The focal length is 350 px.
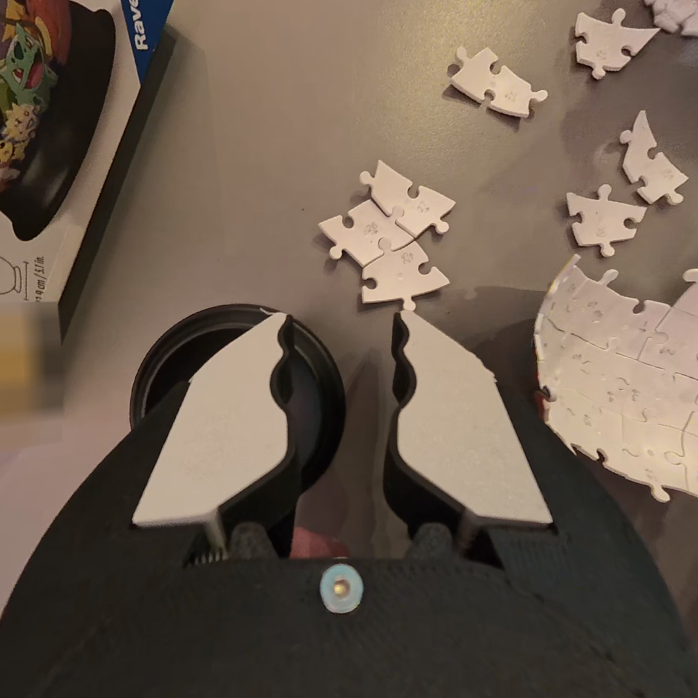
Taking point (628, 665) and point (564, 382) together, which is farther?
point (564, 382)

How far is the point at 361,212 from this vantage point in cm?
15.9

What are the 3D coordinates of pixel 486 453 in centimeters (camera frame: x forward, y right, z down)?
(7.4, 2.9, 2.1)

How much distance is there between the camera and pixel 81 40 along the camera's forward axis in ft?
0.372

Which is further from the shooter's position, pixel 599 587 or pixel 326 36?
pixel 326 36

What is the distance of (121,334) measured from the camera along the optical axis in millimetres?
150

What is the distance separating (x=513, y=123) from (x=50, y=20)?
0.183 meters

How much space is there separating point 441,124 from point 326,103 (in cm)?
5.5

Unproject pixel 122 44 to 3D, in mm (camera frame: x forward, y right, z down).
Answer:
(126, -83, -112)

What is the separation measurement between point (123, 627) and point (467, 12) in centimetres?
24.7

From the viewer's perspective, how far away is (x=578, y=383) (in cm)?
16.8

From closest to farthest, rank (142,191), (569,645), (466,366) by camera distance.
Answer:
(569,645), (466,366), (142,191)

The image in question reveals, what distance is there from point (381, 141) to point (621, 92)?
12.5cm

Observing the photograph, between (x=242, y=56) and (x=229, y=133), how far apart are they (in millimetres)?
36

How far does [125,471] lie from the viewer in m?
0.069

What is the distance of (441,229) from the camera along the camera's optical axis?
0.529 feet

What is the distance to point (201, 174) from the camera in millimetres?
153

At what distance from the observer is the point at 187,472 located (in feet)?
0.227

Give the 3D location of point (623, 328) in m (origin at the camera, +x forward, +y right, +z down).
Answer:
(0.170, 0.131, -0.011)

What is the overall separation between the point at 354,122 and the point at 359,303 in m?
0.084

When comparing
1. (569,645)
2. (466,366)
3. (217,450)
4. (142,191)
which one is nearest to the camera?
(569,645)

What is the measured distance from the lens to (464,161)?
16.7 cm

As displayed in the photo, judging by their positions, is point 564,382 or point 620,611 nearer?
point 620,611
